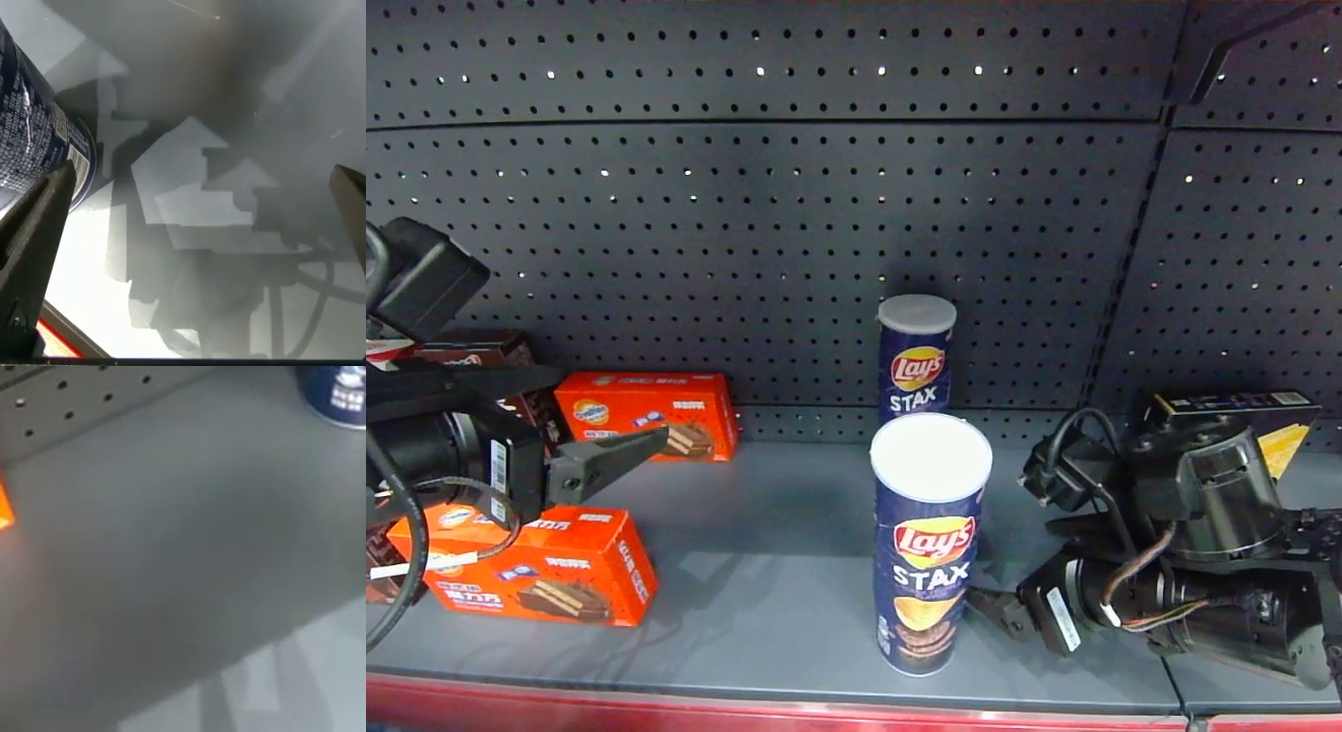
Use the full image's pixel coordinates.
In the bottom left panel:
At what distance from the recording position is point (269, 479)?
39.4 cm

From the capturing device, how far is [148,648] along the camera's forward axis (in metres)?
0.341

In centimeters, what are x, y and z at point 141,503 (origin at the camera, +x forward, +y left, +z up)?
(38.8, 2.2, 2.4)

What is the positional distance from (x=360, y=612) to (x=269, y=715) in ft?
0.227

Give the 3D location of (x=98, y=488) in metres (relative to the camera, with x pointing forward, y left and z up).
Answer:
(0.394, 0.046, 0.033)

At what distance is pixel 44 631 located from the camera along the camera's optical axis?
0.347 meters

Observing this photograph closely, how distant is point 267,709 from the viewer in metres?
0.325

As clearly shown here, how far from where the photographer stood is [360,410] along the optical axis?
398 mm

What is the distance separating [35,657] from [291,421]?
0.194 meters

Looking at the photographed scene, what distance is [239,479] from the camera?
1.294 ft

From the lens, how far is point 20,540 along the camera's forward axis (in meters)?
0.376

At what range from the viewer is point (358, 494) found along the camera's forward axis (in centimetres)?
38.8

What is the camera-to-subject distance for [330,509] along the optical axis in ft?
1.257

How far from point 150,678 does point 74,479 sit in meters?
0.126

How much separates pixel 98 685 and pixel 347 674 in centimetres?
11.3

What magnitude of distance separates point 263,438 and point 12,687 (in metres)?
0.193

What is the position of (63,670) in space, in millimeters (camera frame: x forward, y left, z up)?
(336, 56, -58)

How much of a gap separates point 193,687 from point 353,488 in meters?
0.139
